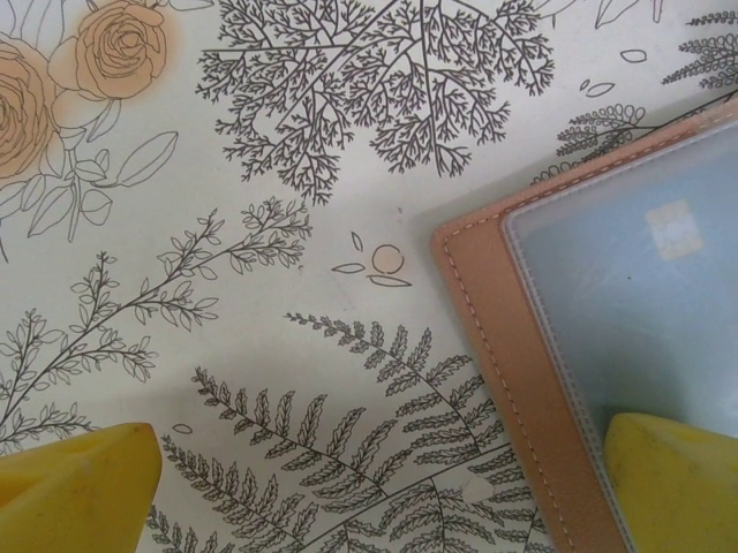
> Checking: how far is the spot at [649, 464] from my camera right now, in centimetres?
approx. 7.9 centimetres
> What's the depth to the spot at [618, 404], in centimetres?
approx. 9.8 centimetres
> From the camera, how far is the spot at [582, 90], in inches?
approx. 4.0 inches
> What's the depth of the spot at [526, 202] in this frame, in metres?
approx. 0.099 metres
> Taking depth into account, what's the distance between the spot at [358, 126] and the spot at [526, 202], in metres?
approx. 0.044 metres
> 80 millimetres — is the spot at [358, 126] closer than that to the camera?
nope
